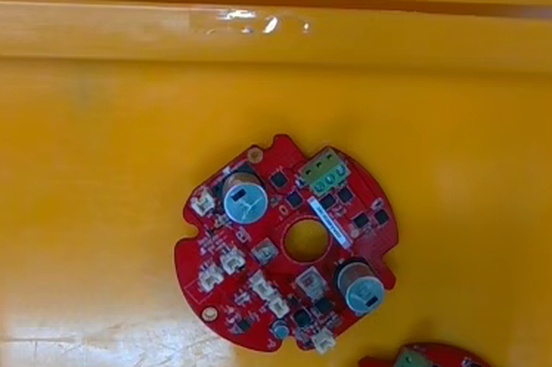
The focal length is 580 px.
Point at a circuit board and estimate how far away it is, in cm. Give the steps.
Pixel: (250, 285)
Edge pixels: (204, 321), (367, 173)
Apparent span = √((367 - 204)² + (321 - 173)²) = 220 px
Actual span ≈ 9.0 cm
Depth = focal length × actual span / apparent span = 580 × 9.0 / 220 = 23.7 cm
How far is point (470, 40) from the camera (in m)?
0.156
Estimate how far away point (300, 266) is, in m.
0.241
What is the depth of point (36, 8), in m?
0.147
